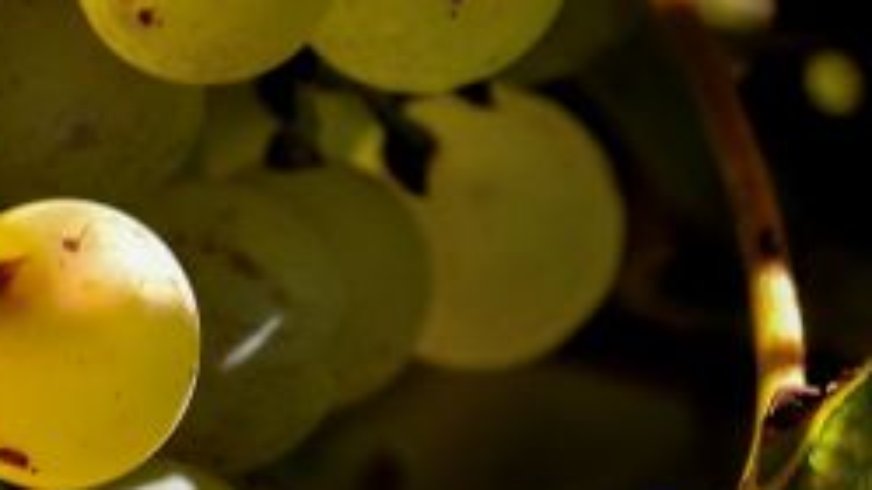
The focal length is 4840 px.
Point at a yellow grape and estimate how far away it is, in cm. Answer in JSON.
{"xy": [61, 344], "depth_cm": 24.6}
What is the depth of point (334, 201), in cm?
29.0
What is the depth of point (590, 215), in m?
0.31
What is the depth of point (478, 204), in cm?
30.6
